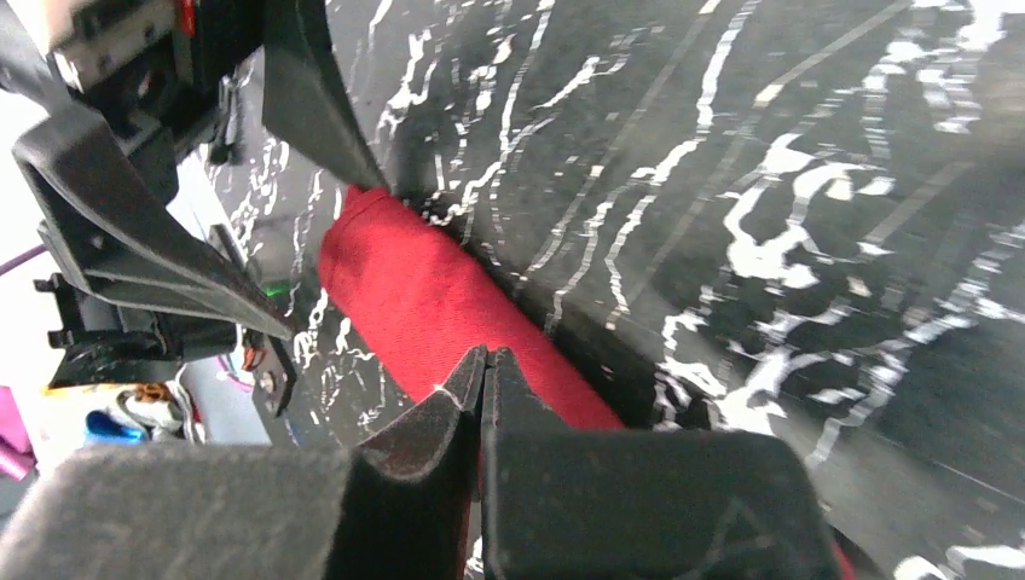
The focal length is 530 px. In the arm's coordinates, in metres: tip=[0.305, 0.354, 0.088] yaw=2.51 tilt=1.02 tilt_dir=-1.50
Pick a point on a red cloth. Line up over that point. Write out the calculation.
Red cloth: pixel (424, 305)
Spot straight below the gripper: (624, 320)
Offset right in the image ≈ -0.078 m
Offset up in the image ≈ 0.000 m
Image right, in the arm's axes = (cos(yaw), sin(yaw)) = (cos(2.51), sin(2.51)) = (-0.807, 0.590)
Image up, in the arm's axes = (-sin(yaw), cos(yaw)) = (-0.590, -0.807)
Move = offset right · image right + offset up · image up = -0.078 · (-0.807, 0.590) + 0.000 · (-0.590, -0.807) = (0.063, -0.046) m
Target = tip + move = (0.305, 0.354) + (0.063, -0.046) = (0.368, 0.308) m
Distance to move = √(0.063² + (-0.046)²) = 0.078 m
Lined up before the move (within 0.02 m)? 0.078 ≥ 0.02, so no
